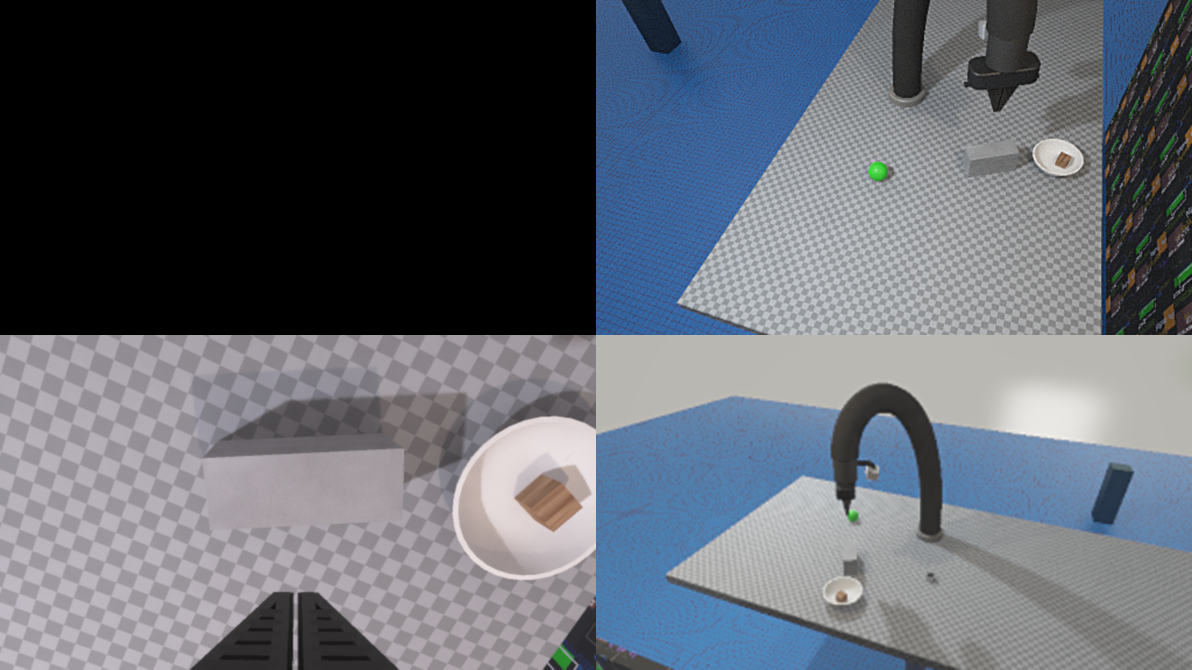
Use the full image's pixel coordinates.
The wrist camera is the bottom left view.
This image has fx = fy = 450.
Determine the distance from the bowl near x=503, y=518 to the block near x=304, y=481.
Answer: 142 mm
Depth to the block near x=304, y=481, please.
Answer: 220 mm
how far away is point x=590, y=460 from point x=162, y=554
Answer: 264 mm
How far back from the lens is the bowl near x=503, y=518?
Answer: 280 mm
